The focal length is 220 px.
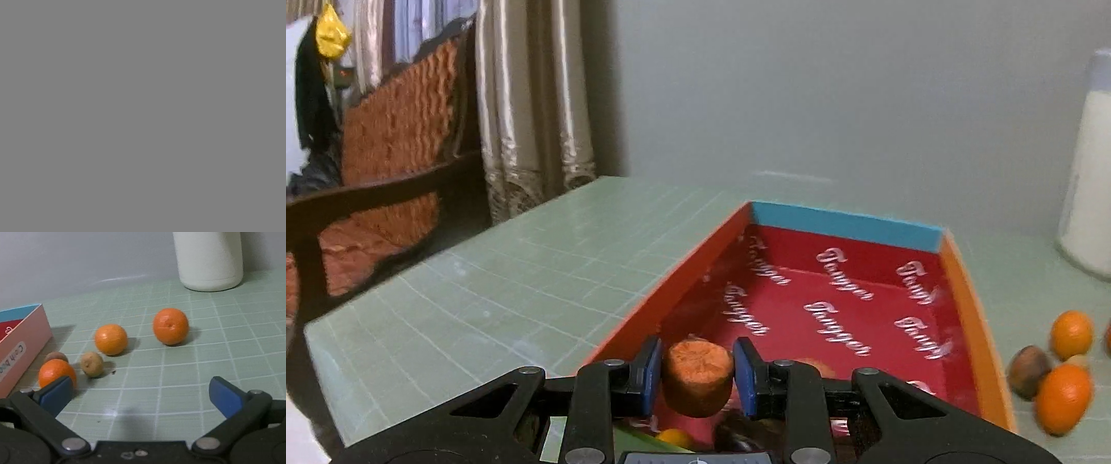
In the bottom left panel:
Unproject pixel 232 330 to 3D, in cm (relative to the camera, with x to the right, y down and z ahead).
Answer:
(11.3, -2.0, 27.0)

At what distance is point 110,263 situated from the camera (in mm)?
521

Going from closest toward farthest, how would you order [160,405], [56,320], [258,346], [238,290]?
[160,405] < [258,346] < [238,290] < [56,320]

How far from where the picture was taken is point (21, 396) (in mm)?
85

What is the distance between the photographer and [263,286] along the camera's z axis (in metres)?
0.369

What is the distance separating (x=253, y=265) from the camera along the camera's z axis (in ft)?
1.496

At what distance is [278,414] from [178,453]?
5.1 cm

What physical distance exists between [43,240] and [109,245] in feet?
0.627

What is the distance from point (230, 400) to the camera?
0.104m

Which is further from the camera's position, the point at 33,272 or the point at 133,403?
the point at 33,272

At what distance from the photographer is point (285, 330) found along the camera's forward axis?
0.246 metres

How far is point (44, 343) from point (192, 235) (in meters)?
0.298

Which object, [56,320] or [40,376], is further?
[56,320]

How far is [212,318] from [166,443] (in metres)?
0.270

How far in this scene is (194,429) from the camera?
6.50 inches

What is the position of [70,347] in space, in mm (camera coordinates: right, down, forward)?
(-104, 0, 313)

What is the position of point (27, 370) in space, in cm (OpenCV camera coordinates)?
(-15.5, 3.3, 27.8)

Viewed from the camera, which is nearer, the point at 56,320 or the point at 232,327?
the point at 232,327

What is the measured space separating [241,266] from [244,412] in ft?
1.246

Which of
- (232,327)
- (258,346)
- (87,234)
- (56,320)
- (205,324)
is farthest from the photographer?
(87,234)

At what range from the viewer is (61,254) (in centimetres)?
52.7

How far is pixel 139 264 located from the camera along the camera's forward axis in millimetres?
509

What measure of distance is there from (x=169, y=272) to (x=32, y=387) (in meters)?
0.393
